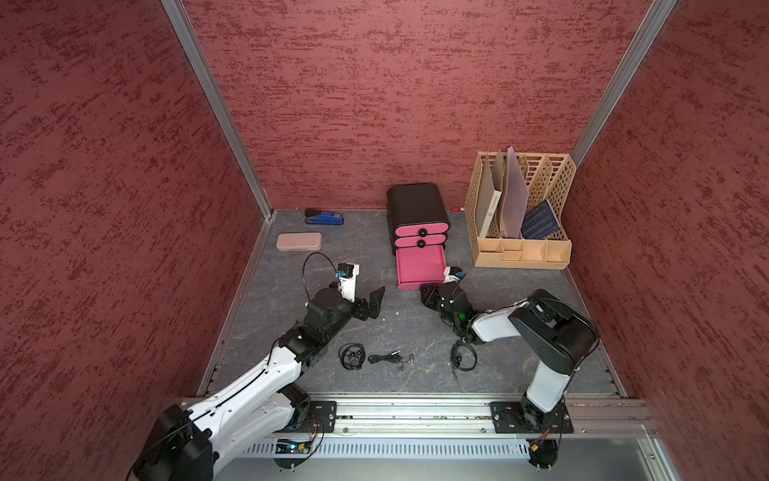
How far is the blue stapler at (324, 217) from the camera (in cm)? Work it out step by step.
Edges: (305, 217), (342, 217)
True size: about 15.3 cm
Size in the image = 342 - 305 = 37 px
Focal length: about 290 px
Distance = focal length * true size / size in the image = 290 * 15.3 / 37 = 119.9 cm
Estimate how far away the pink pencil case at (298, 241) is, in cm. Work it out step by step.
Edges: (274, 241), (322, 241)
True size: about 17.9 cm
Size in the image = 322 - 274 = 48 px
Distance = focal length * true size / size in the image = 290 * 17.9 / 48 = 108.1 cm
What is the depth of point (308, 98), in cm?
89.6
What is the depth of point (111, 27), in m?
0.574
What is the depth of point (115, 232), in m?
0.583
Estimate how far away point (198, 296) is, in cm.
83.0
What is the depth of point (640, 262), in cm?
79.4
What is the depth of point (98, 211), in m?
0.550
